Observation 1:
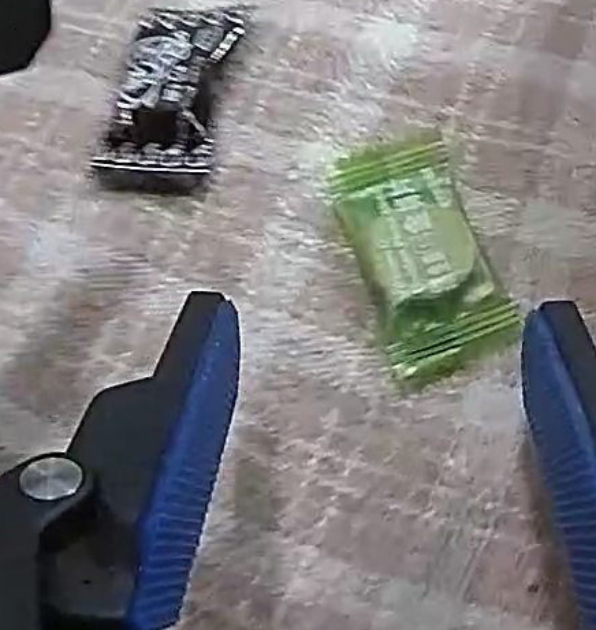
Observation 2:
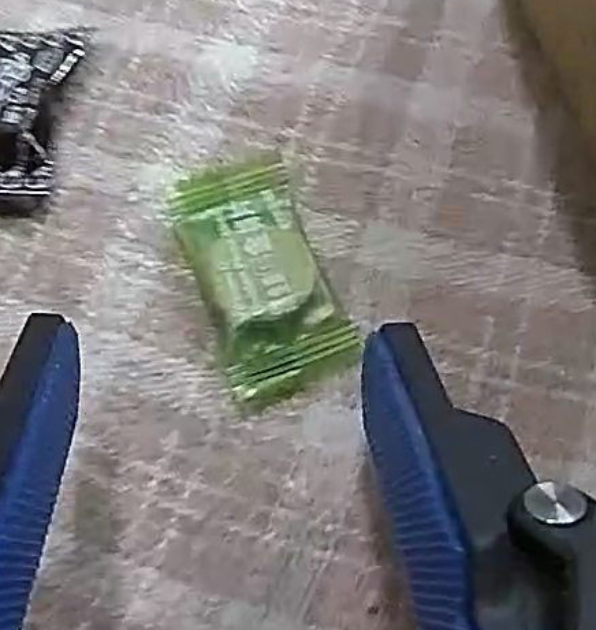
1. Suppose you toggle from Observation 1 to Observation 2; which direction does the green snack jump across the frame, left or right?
Left
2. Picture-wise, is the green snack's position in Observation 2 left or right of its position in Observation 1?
Left
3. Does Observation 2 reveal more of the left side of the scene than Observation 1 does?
No
